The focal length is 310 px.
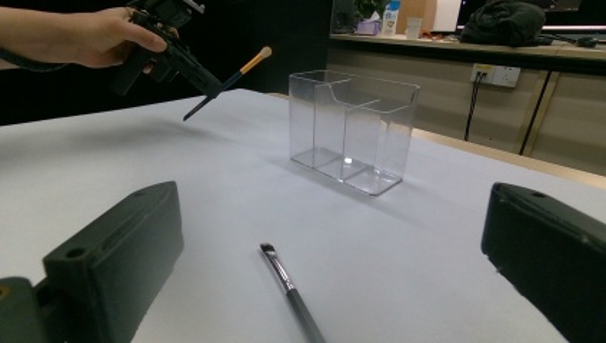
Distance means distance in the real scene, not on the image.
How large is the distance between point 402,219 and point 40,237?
0.965ft

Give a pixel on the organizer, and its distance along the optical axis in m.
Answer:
[353, 129], 0.293 m

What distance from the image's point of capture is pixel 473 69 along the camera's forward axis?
132.0 centimetres

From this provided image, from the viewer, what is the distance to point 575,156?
1207 millimetres

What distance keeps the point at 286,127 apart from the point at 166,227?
16.56 inches

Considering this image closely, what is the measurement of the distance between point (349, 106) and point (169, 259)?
0.783ft

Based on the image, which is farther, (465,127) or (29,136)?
(465,127)

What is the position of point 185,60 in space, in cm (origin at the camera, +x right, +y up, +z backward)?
(-15.1, 14.2, -39.9)

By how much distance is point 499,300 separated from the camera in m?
0.193

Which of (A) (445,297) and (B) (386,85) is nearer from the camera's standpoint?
(A) (445,297)

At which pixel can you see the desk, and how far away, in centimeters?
(430, 243), 24.2 centimeters

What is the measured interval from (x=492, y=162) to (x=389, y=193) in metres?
0.167

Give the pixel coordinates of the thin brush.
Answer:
(290, 290)

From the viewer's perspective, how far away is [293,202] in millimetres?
295

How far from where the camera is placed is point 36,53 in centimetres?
35.5

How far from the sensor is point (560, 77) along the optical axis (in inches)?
45.75

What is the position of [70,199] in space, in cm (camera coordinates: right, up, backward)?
(-22.0, -2.7, -29.2)

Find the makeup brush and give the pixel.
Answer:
(236, 79)

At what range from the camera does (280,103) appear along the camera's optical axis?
2.030ft

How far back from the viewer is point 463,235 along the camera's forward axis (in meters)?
0.252

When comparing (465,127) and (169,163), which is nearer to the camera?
(169,163)
